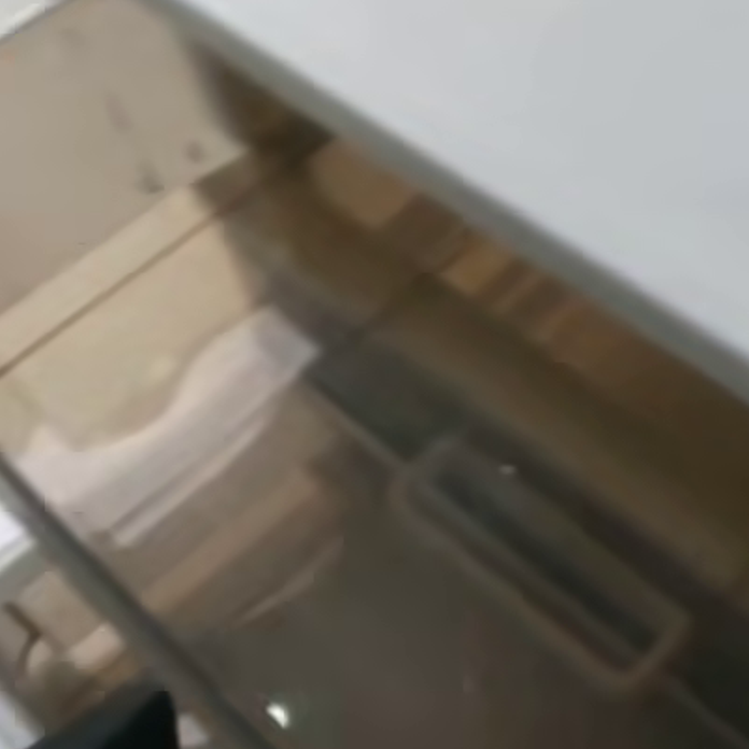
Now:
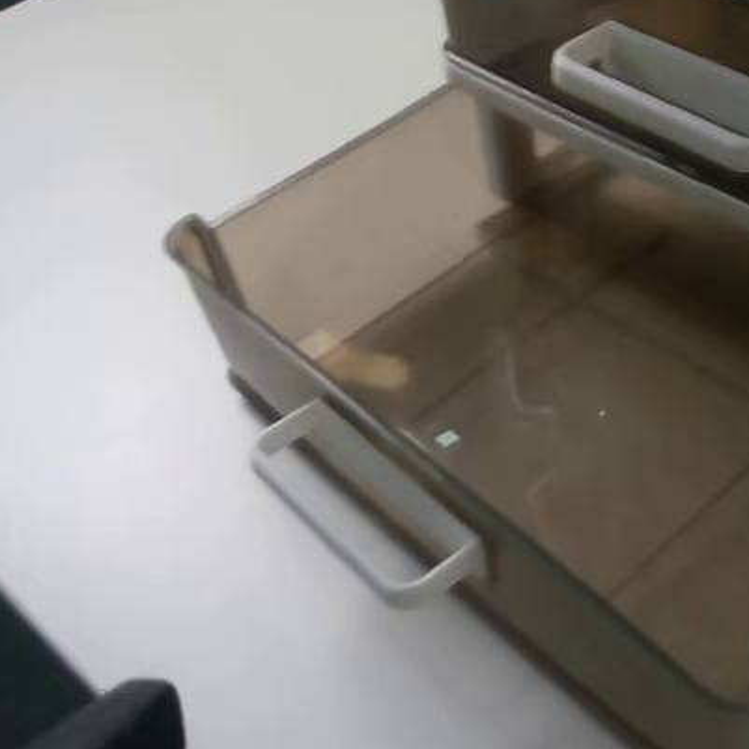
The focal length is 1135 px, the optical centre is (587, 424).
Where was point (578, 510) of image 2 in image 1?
out of view
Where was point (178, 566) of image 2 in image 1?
out of view
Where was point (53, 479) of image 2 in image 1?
out of view
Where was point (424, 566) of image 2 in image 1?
out of view
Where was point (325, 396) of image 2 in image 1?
out of view
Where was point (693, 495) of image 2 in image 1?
out of view
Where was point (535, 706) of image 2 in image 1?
out of view
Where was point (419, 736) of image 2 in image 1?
out of view
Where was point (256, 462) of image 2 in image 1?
out of view
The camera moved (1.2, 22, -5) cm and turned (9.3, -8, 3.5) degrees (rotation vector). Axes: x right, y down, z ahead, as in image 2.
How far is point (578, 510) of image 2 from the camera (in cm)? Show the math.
Same point in image 1: out of view, so can't triangulate
Depth by eye: about 45.5 cm
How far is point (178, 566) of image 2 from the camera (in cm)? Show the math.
Same point in image 1: out of view, so can't triangulate
Depth by eye: about 46.3 cm
